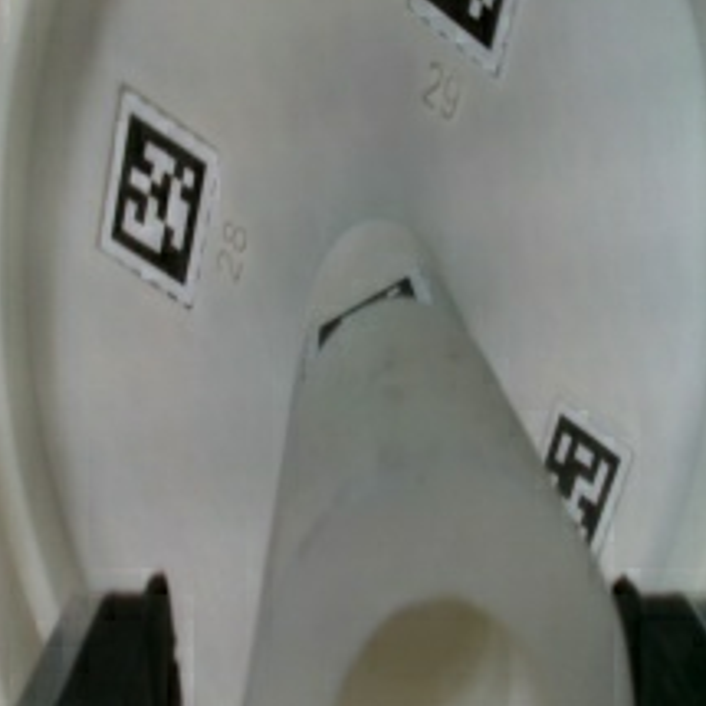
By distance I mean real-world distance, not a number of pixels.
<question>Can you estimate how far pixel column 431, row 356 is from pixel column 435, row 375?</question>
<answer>approx 0.2 in</answer>
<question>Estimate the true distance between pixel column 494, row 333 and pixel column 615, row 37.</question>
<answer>My estimate is 2.1 in.</answer>
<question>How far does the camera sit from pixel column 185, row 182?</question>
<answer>Approximately 5.4 in.</answer>
